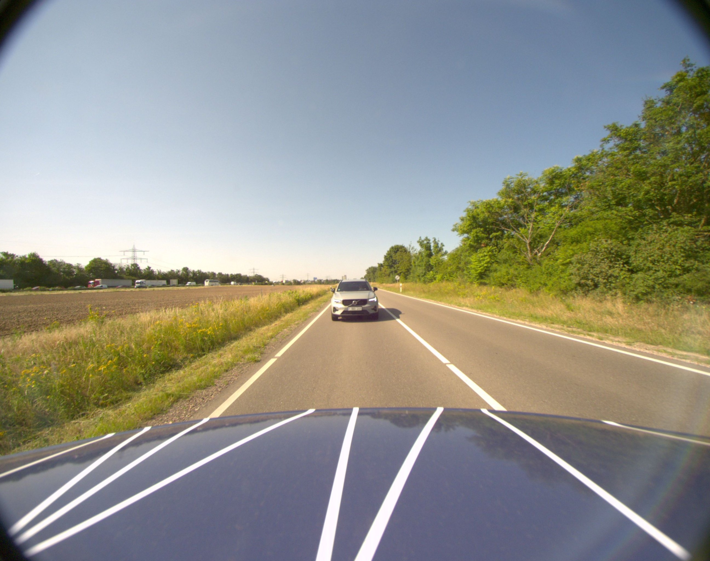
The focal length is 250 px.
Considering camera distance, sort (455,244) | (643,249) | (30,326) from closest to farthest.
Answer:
1. (643,249)
2. (30,326)
3. (455,244)

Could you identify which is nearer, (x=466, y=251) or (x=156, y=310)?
(x=156, y=310)

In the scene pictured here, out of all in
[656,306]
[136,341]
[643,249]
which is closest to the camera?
[136,341]

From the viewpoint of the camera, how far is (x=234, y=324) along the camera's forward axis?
27.7 ft

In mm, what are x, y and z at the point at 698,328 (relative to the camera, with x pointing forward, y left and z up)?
(5971, -8189, -1087)

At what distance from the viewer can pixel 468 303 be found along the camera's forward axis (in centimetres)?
1519

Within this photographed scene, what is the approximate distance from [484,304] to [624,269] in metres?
5.91

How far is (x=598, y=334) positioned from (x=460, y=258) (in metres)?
17.3

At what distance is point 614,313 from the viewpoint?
8168 millimetres

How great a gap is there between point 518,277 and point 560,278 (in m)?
3.18

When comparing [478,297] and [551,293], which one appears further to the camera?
[478,297]

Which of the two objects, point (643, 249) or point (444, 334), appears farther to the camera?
point (643, 249)

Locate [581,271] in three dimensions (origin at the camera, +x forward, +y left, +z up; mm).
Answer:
(9766, -8838, 459)

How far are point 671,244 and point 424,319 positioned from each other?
767 centimetres

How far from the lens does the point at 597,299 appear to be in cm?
904

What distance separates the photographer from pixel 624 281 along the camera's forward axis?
29.0 ft

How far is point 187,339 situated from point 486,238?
67.9 feet

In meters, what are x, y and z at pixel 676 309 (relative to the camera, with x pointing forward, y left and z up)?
(6.92, -8.90, -0.73)

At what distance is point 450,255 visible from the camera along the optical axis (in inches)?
1003

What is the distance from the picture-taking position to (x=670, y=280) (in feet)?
24.4

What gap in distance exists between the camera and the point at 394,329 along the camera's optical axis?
837 centimetres

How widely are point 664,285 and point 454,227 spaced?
18418mm

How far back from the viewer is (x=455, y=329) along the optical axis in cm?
806
